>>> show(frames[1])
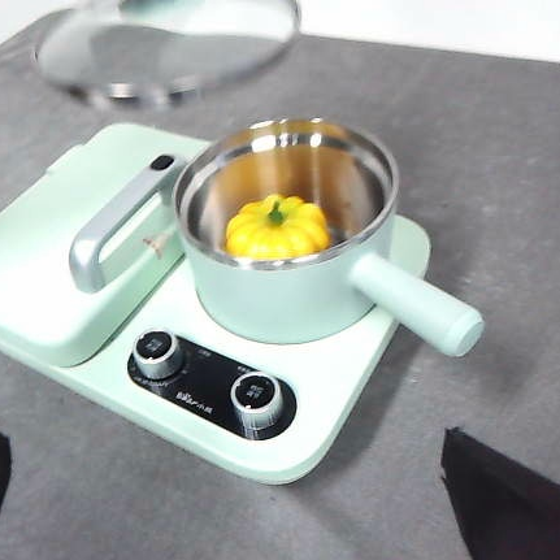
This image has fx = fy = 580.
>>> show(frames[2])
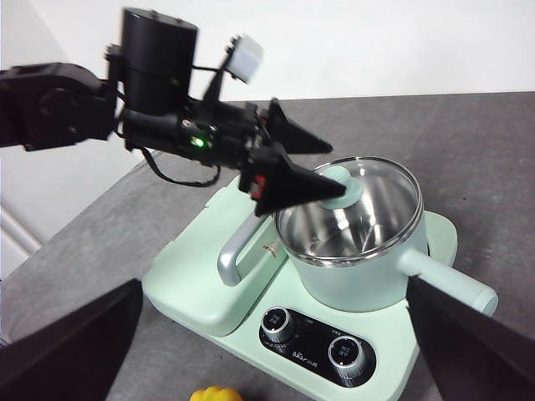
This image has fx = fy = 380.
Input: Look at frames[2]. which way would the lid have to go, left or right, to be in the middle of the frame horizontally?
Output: left
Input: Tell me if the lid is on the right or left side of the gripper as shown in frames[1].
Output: left
